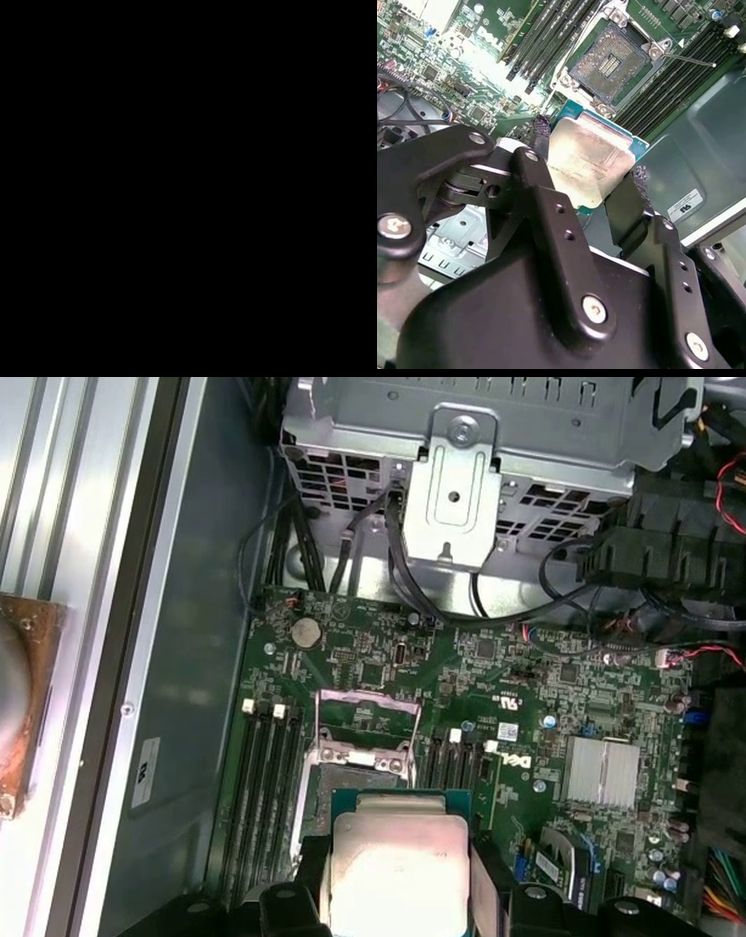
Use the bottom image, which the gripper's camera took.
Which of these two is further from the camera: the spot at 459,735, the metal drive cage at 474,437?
The spot at 459,735.
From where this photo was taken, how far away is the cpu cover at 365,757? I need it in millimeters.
About 318 mm.
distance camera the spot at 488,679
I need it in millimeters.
About 328 mm.
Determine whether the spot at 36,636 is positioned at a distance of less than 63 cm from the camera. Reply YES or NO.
YES.
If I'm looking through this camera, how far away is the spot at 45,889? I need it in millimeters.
About 338 mm.
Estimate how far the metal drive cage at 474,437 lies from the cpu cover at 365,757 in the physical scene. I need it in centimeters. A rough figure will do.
About 20 cm.
